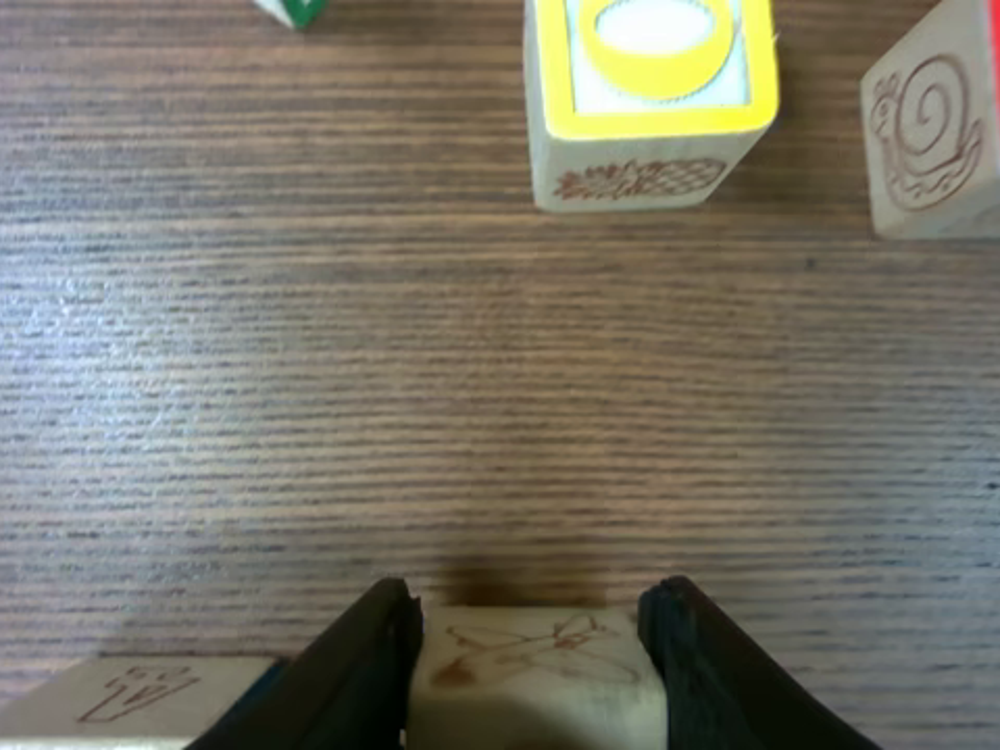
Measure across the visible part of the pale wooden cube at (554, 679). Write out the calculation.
Physical size ≈ 3.0 cm
Opposite edges: (413, 679), (659, 679)
Size in the image = 659 − 413 = 246 px
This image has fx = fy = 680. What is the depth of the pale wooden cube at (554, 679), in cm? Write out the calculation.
Depth = focal length × physical size / size in the image = 680 × 3.0 / 246 = 8.3 cm
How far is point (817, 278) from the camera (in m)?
0.114
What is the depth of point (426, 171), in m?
0.113
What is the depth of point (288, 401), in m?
0.109
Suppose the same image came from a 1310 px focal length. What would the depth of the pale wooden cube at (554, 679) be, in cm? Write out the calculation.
Depth = focal length × physical size / size in the image = 1310 × 3.0 / 246 = 16.0 cm
